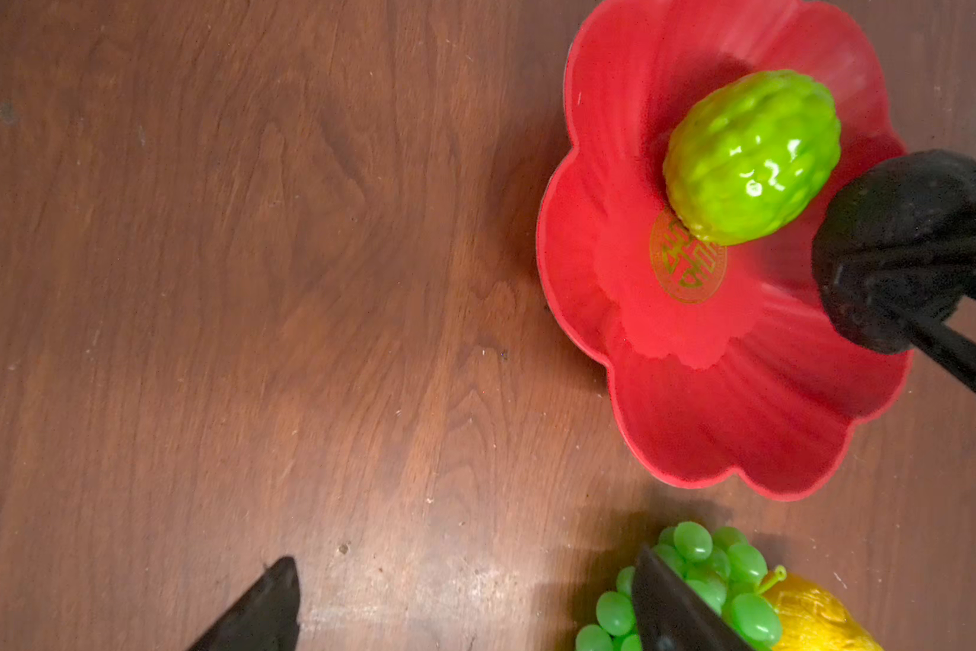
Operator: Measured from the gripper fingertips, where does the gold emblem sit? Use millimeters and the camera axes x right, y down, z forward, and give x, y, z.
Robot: (133, -94, 146)
